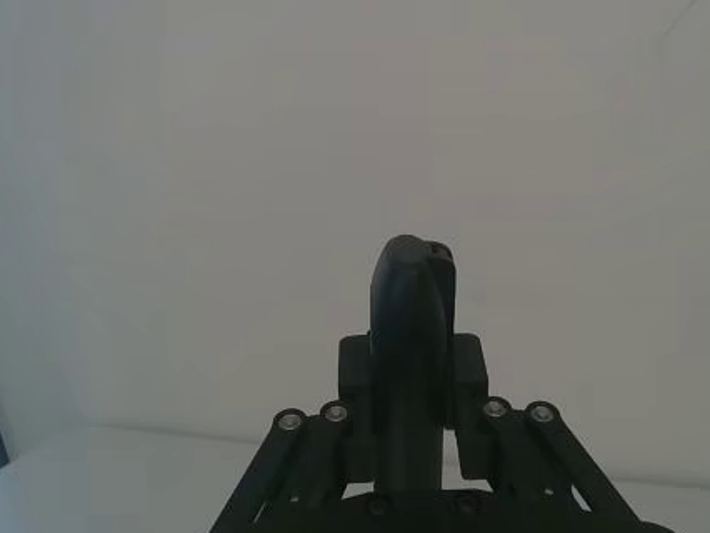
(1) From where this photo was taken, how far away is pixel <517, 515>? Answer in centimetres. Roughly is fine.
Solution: Approx. 11 centimetres
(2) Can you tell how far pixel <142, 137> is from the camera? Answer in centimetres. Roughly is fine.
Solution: Approx. 58 centimetres
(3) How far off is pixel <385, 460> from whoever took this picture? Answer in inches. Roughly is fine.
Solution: Approx. 6 inches
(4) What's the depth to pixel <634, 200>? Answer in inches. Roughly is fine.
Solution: Approx. 17 inches
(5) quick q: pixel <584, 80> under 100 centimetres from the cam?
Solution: Yes
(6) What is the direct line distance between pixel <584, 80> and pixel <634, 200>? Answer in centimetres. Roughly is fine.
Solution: Approx. 9 centimetres
